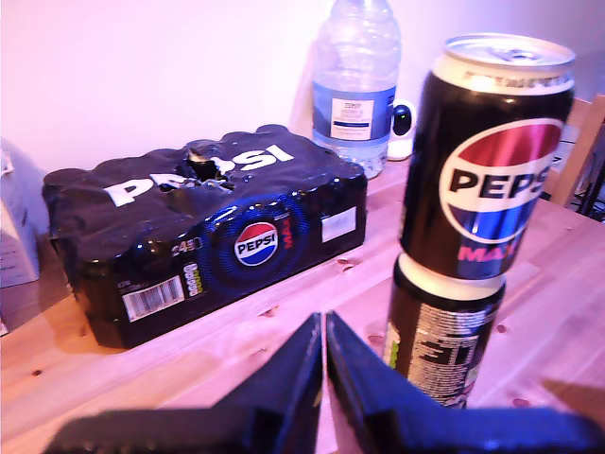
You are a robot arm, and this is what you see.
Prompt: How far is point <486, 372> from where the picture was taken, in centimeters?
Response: 45.7 cm

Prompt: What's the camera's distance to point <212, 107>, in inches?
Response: 27.9 in

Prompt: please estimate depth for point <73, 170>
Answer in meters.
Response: 0.579 m

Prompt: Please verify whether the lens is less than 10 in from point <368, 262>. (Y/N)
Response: N

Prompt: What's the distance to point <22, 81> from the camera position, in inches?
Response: 21.4 in

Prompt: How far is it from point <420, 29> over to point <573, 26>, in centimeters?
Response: 64.9 cm

